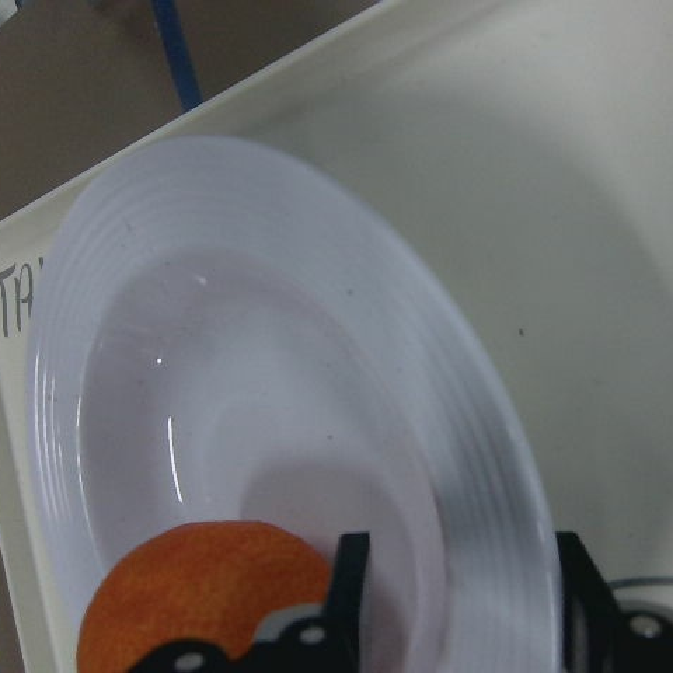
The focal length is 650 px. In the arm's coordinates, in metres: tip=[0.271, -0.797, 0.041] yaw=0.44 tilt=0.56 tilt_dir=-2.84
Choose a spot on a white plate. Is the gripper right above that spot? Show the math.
White plate: at (247, 354)
Where the gripper would land: (457, 575)
Offset right in the image ≈ -0.089 m
Offset up in the image ≈ 0.052 m
Image right, in the arm's axes = (cos(yaw), sin(yaw)) = (cos(0.44), sin(0.44)) = (0.905, 0.426)
Image up, in the arm's axes = (-sin(yaw), cos(yaw)) = (-0.426, 0.905)
Move = offset right · image right + offset up · image up = -0.089 · (0.905, 0.426) + 0.052 · (-0.426, 0.905) = (-0.103, 0.009) m
New position = tip + move = (0.271, -0.797) + (-0.103, 0.009) = (0.168, -0.788) m
Distance to move = √((-0.103)² + 0.009²) = 0.103 m
Lined up (within 0.02 m)? 0.103 ≥ 0.02, so no
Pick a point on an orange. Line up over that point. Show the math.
Orange: at (204, 581)
Where the gripper would land: (457, 575)
Offset right in the image ≈ -0.062 m
Offset up in the image ≈ -0.006 m
Image right, in the arm's axes = (cos(yaw), sin(yaw)) = (cos(0.44), sin(0.44)) = (0.905, 0.426)
Image up, in the arm's axes = (-sin(yaw), cos(yaw)) = (-0.426, 0.905)
Move = offset right · image right + offset up · image up = -0.062 · (0.905, 0.426) + (-0.006) · (-0.426, 0.905) = (-0.054, -0.032) m
New position = tip + move = (0.271, -0.797) + (-0.054, -0.032) = (0.217, -0.829) m
Distance to move = √((-0.054)² + (-0.032)²) = 0.063 m
Lined up before moving (within 0.02 m)? 0.063 ≥ 0.02, so no
